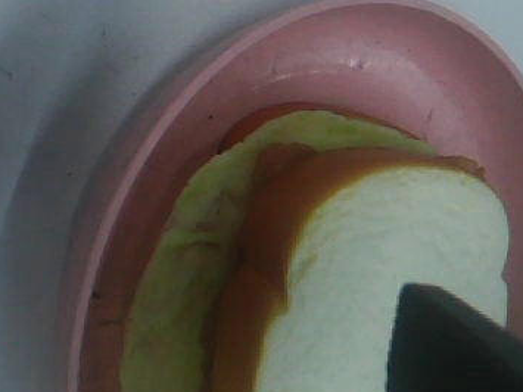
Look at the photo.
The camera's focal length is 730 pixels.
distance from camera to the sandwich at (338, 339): 21.0 centimeters
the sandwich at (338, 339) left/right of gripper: Right
